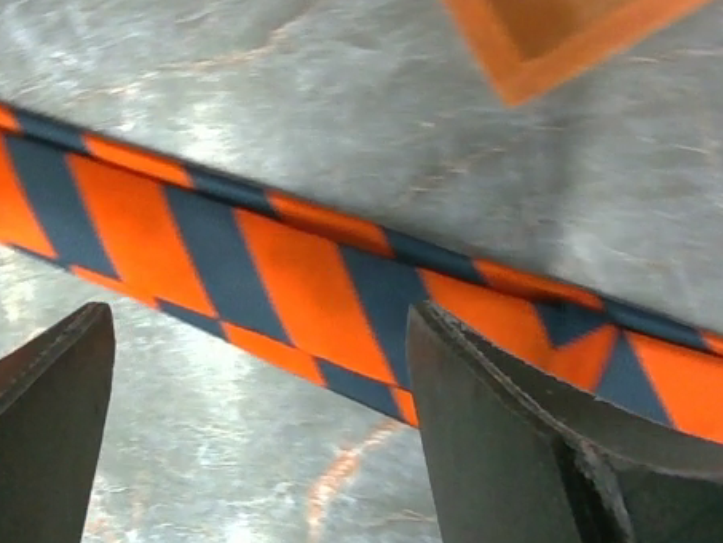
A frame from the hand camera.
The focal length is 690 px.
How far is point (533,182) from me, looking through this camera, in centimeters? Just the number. 19.3
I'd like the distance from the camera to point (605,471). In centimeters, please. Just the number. 6.7
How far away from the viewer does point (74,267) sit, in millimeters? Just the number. 212
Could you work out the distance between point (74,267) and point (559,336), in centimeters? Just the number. 14.7
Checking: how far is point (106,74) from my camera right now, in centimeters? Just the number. 20.1
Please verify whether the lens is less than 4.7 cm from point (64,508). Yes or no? No.
